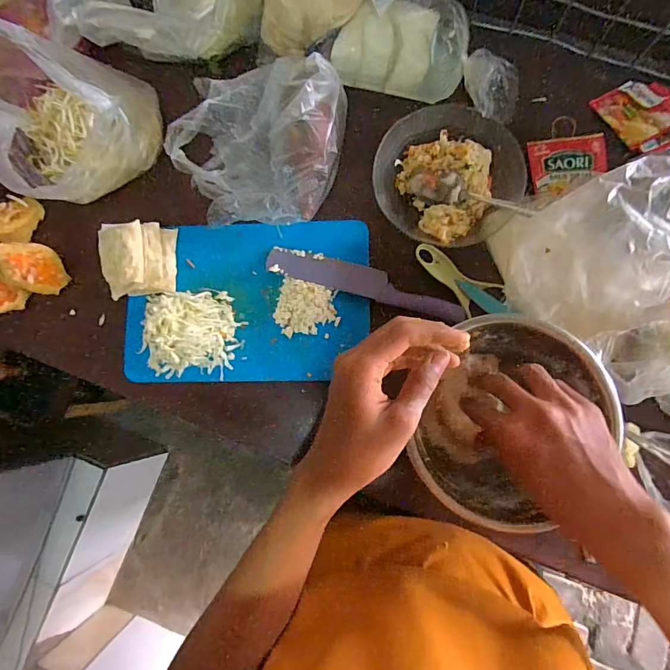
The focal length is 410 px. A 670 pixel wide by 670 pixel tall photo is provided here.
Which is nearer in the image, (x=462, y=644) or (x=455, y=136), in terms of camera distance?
(x=462, y=644)

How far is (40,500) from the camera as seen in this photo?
3.330ft

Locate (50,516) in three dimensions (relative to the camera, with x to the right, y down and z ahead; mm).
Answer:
(-710, 452, 1034)

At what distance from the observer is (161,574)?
4.494 feet

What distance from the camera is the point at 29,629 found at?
39.53 inches

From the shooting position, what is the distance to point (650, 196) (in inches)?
13.89

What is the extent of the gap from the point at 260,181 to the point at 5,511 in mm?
1004

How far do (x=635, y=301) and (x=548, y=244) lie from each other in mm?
87

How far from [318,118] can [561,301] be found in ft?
1.018

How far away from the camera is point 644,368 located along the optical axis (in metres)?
0.376

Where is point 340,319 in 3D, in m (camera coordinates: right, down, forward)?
(0.007, -0.018, 0.480)

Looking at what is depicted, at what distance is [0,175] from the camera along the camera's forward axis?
1.416ft

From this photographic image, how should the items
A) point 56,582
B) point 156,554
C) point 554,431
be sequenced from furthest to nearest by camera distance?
point 156,554 → point 56,582 → point 554,431

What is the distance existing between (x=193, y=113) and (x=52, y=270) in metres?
0.250

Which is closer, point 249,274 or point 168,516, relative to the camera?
point 249,274

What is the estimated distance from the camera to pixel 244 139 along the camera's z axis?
0.472 meters

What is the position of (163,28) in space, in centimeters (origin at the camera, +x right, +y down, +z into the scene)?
(-16.9, -30.1, 40.7)

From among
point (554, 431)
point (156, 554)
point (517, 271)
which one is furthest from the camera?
point (156, 554)

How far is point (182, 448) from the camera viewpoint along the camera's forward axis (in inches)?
55.71

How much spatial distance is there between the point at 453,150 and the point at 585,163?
0.518 ft

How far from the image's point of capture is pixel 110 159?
476mm

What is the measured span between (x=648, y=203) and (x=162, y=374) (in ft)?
1.682

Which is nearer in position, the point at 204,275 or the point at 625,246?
the point at 625,246
